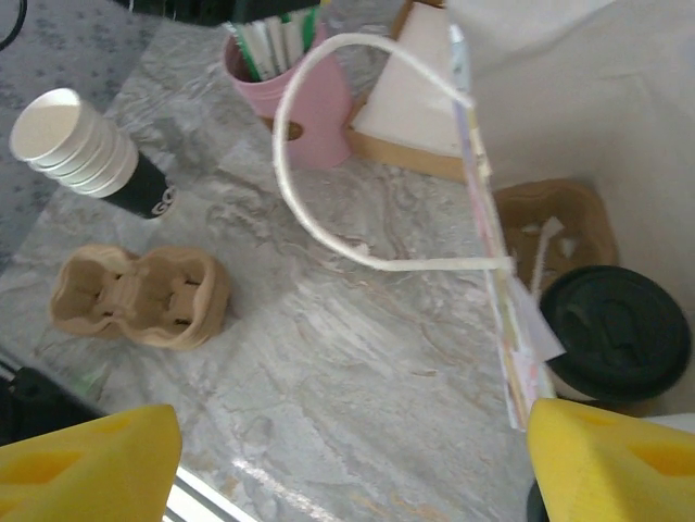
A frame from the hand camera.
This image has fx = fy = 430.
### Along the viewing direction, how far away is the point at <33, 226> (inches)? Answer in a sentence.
Seen from the camera, the point at <33, 226> lies at a depth of 25.8 inches.

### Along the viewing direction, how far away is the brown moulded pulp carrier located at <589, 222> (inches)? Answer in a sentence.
Seen from the camera, the brown moulded pulp carrier located at <589, 222> lies at a depth of 14.8 inches.

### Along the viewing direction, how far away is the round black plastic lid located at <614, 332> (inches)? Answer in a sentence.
Seen from the camera, the round black plastic lid located at <614, 332> lies at a depth of 10.1 inches.

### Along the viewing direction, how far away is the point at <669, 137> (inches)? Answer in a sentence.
Seen from the camera, the point at <669, 137> lies at a depth of 10.2 inches.

